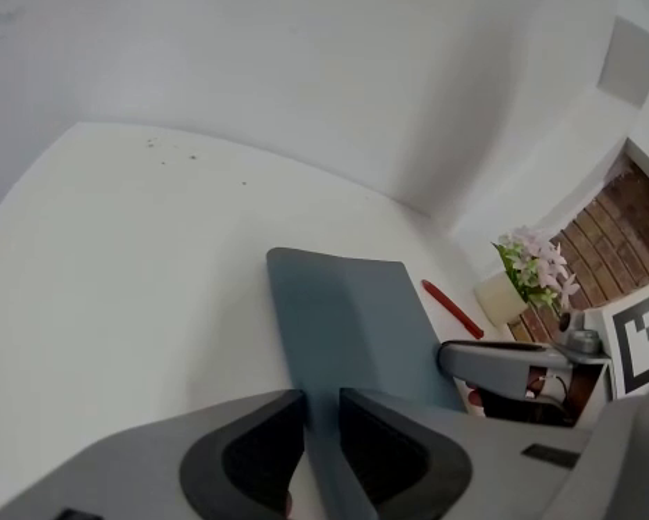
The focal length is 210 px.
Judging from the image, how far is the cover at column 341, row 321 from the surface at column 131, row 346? About 134 mm, straight-line.
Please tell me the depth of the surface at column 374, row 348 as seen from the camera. Roughly 151 mm.
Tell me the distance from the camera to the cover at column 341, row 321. Estimated at 154 mm.
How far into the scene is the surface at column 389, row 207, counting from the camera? Close to 401 mm.
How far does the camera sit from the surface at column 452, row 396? Close to 150 mm.
